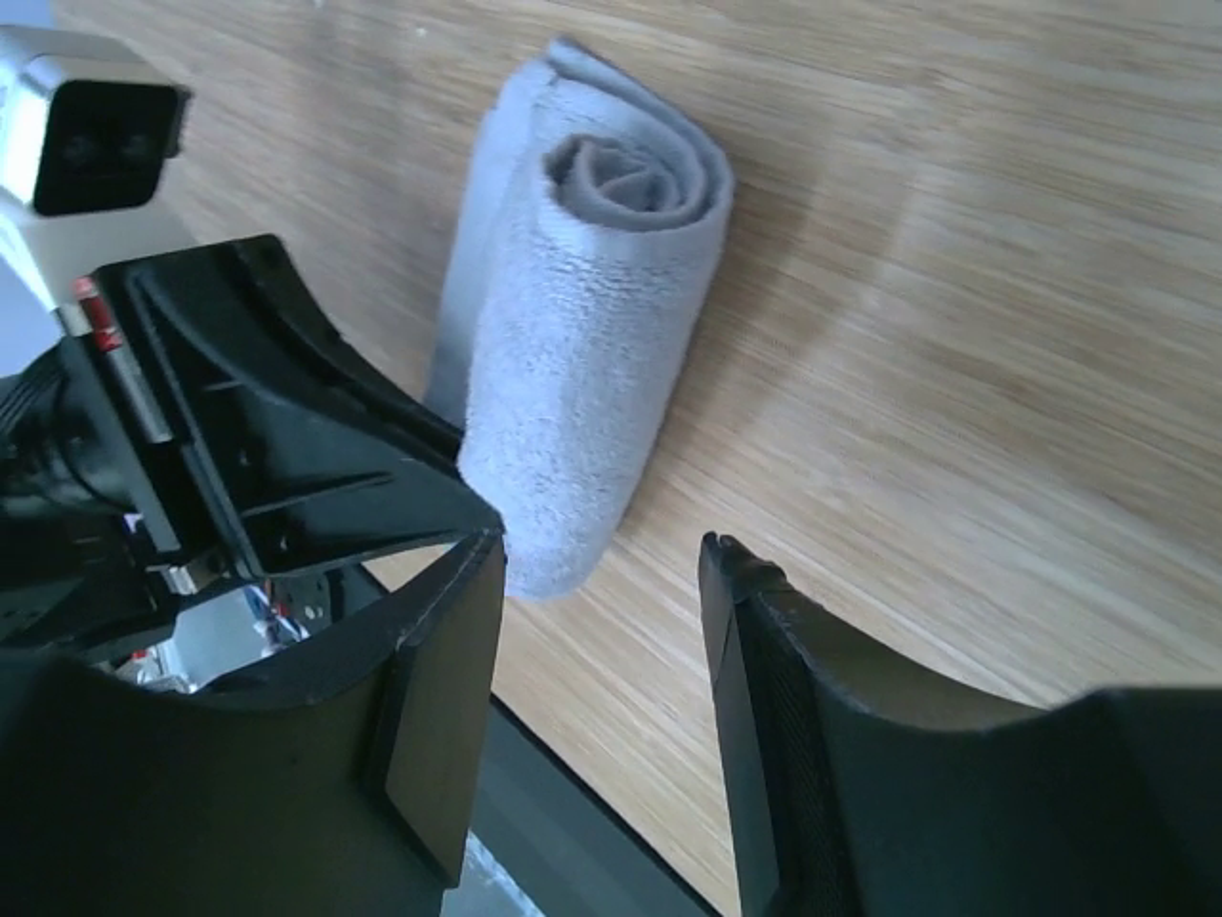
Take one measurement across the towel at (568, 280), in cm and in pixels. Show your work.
True size ~ 11.8 cm
Edges: (491, 502), (638, 82)
Size in pixels = sqrt((638 - 491)**2 + (502 - 82)**2) = 445 px
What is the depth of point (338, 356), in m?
0.237
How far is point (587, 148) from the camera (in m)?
0.169
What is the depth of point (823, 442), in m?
0.191
